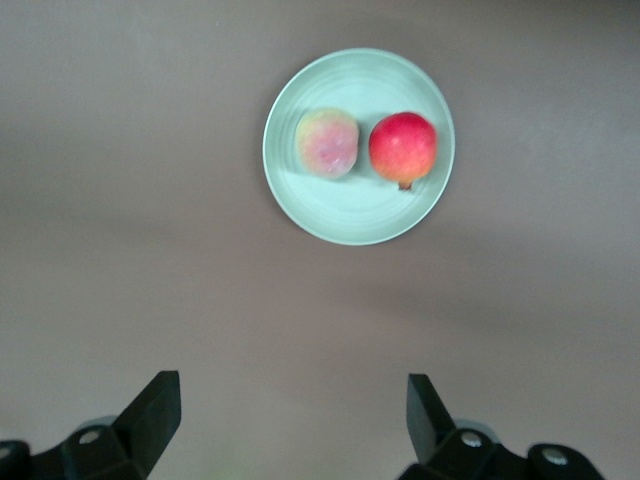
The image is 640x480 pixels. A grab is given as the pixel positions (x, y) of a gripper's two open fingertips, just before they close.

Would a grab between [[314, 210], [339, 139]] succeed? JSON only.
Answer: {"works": false, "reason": "finger_hits_object"}

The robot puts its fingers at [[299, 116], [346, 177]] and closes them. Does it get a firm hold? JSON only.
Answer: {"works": true}

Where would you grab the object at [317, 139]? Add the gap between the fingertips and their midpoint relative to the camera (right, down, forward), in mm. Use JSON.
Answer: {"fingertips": [[325, 104], [333, 180]], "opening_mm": 85, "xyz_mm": [8, -112, 442]}

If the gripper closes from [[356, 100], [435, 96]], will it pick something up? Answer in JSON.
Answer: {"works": false, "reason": "misses"}

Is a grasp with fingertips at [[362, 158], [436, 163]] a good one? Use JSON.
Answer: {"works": true}

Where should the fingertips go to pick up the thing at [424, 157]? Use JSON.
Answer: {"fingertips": [[390, 185], [413, 106]]}

